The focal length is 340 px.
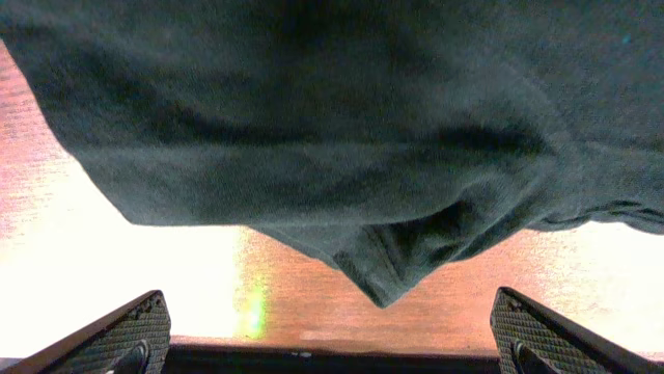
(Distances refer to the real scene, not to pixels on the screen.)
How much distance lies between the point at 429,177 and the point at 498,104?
26 mm

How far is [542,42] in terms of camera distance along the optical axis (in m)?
0.072

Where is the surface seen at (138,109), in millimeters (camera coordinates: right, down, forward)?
(-52, -21, 90)

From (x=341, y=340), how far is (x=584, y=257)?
0.166m

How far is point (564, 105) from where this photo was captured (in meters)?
0.082

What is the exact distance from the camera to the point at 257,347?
27.1 centimetres

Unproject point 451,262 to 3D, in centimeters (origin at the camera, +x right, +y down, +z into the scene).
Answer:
(5.0, 3.2, 14.2)

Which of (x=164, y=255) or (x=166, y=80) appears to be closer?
(x=166, y=80)

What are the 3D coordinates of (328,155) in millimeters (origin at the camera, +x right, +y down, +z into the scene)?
(-1, -9, 98)

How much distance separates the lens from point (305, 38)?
0.076 metres

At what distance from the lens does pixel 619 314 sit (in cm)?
16.9

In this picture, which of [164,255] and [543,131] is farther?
[164,255]

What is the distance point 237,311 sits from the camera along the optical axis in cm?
21.0

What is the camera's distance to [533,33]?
0.071 m

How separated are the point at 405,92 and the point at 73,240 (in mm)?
164

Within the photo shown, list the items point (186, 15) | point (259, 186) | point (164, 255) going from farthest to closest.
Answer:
1. point (164, 255)
2. point (259, 186)
3. point (186, 15)

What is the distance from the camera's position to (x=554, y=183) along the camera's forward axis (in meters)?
0.098

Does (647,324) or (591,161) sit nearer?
(591,161)

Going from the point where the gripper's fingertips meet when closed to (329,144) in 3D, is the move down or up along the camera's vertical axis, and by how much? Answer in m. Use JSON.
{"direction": "up", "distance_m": 0.046}

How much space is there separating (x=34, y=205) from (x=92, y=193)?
0.105 ft

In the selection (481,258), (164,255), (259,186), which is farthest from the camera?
(164,255)

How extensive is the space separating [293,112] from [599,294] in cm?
16.3

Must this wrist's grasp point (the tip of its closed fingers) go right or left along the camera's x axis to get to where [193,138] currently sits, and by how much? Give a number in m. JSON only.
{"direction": "left", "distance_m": 0.038}

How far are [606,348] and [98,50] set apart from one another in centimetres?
12.5

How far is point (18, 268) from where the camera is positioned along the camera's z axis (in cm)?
18.8

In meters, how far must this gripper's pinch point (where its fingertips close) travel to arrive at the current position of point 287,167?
0.042

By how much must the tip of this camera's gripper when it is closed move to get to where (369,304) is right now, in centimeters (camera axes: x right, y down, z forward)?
(2.1, 3.0, 8.9)
